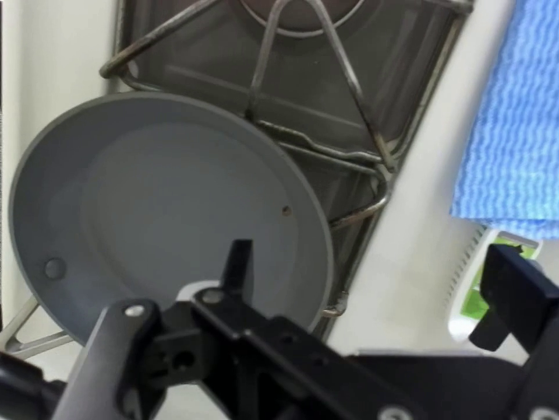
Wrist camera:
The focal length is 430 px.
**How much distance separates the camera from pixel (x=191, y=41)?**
I'd estimate 306 mm.

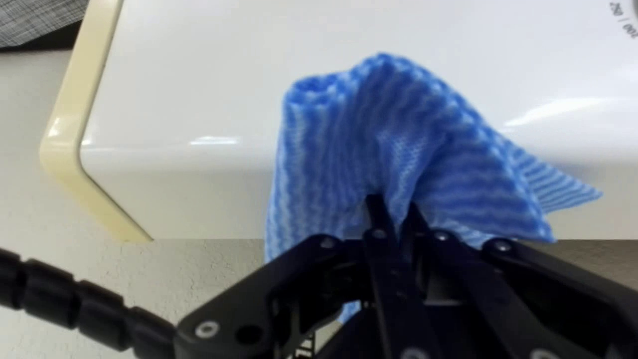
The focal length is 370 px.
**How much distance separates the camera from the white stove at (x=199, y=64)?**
I'd estimate 175 mm.

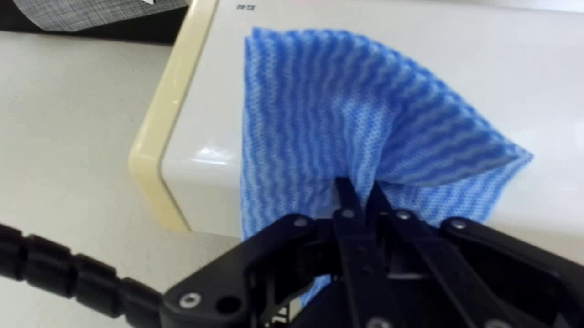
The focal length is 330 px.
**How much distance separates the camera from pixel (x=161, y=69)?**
I'd estimate 610 mm.

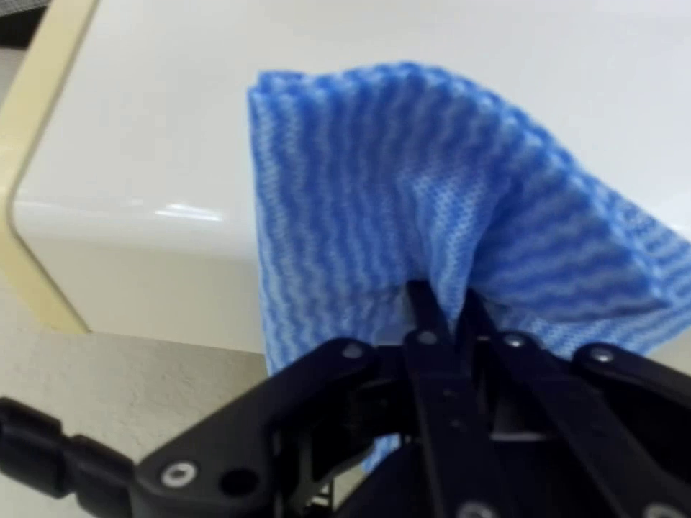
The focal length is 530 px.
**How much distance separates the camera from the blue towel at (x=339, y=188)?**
I'd estimate 141 mm.

